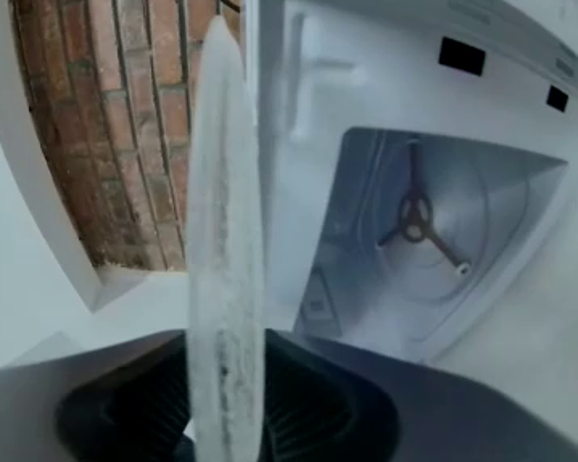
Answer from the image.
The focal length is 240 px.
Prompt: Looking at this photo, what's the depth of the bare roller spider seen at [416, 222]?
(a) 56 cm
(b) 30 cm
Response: (b) 30 cm

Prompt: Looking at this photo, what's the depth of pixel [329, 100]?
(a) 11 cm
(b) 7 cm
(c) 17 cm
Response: (b) 7 cm

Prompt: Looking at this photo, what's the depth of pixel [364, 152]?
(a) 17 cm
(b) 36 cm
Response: (b) 36 cm

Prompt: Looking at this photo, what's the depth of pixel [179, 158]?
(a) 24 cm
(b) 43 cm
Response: (b) 43 cm

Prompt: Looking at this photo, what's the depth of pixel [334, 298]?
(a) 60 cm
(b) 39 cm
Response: (b) 39 cm

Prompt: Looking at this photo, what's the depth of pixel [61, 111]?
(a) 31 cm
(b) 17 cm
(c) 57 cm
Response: (a) 31 cm

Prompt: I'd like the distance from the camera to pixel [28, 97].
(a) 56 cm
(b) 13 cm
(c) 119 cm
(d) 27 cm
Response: (d) 27 cm

